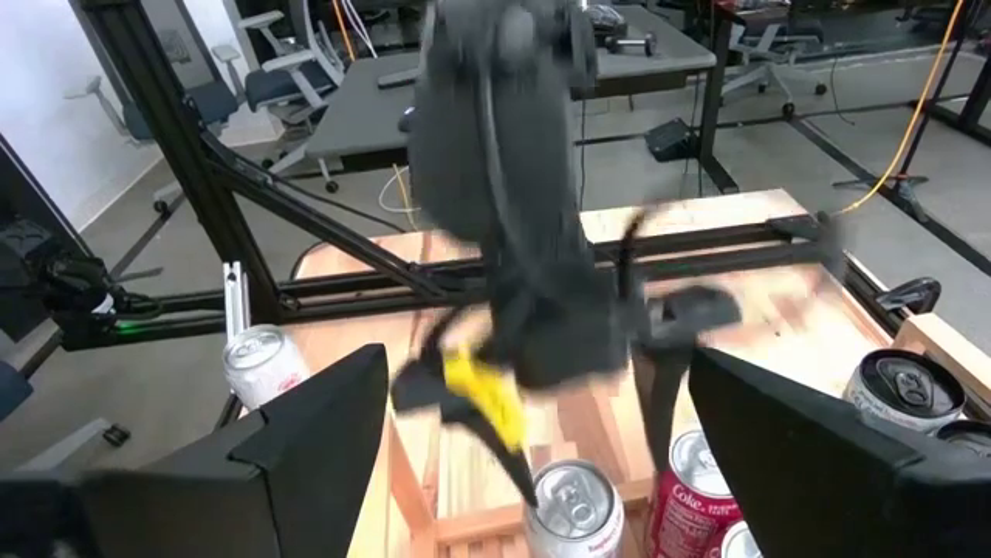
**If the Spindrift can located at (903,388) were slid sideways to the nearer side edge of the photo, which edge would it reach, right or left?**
Right

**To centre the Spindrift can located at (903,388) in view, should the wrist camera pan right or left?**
Right

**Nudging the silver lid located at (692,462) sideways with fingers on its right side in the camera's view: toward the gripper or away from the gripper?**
Toward the gripper

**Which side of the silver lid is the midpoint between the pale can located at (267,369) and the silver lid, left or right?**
Left

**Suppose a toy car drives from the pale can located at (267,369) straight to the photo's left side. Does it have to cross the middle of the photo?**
No

